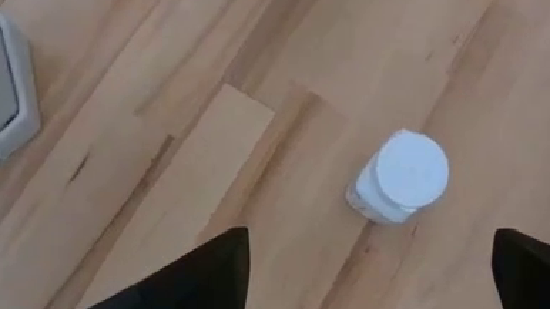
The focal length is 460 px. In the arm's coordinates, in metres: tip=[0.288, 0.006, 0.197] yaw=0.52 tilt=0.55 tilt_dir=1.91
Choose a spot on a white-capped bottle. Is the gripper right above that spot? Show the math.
White-capped bottle: at (401, 178)
Going straight down, the gripper lands at: (318, 261)
Error right in the image ≈ 0.036 m
Error up in the image ≈ 0.041 m
Image right, in the arm's axes = (cos(yaw), sin(yaw)) = (cos(0.52), sin(0.52)) = (0.868, 0.497)
Image up, in the arm's axes = (-sin(yaw), cos(yaw)) = (-0.497, 0.868)
Move = error right × image right + error up × image up = 0.036 × (0.868, 0.497) + 0.041 × (-0.497, 0.868) = (0.011, 0.053) m
Target = tip + move = (0.288, 0.006) + (0.011, 0.053) = (0.299, 0.059) m
Distance to move = √(0.011² + 0.053²) = 0.054 m
Lined up (within 0.02 m)? 0.054 ≥ 0.02, so no
